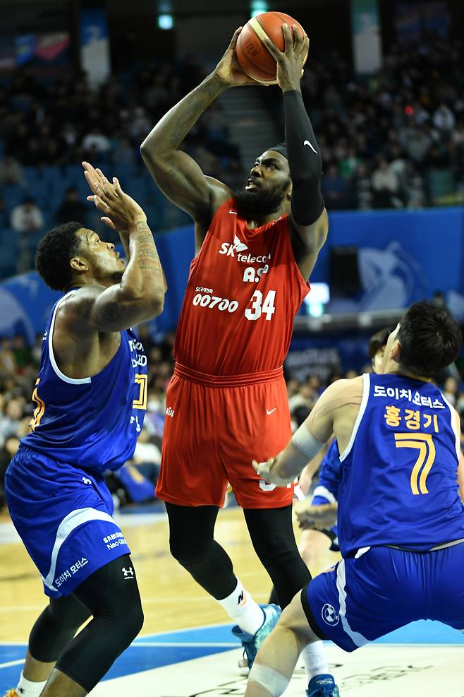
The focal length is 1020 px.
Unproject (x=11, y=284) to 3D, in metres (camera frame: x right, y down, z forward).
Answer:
(-3.63, -1.06, 16.83)

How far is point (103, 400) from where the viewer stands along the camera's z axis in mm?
4137

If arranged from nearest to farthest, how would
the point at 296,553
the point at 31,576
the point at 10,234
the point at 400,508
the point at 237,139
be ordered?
1. the point at 400,508
2. the point at 296,553
3. the point at 31,576
4. the point at 10,234
5. the point at 237,139

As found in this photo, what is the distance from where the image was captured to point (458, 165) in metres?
20.5

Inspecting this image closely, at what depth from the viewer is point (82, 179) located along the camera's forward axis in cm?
1892

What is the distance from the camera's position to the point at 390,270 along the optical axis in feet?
63.7

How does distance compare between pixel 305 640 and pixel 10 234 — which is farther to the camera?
pixel 10 234

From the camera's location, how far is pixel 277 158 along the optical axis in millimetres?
4918

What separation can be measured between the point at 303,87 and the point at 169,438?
2115 cm

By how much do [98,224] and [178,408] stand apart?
1169 cm

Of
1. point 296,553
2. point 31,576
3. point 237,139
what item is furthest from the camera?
point 237,139

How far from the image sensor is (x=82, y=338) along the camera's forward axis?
400 cm

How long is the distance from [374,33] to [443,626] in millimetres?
23202

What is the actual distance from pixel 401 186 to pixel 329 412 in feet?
52.5

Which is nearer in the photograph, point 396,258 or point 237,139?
point 396,258

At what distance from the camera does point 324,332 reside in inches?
777

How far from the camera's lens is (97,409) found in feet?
13.6

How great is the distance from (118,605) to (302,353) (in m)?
16.2

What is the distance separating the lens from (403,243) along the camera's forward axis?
19.3 meters

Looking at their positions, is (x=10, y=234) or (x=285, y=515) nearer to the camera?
(x=285, y=515)

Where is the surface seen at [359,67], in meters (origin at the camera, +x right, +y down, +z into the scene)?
(3.36, -7.40, 26.94)

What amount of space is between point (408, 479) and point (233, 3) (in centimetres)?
2565

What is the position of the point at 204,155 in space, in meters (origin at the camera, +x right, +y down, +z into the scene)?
(-0.54, -3.75, 19.88)
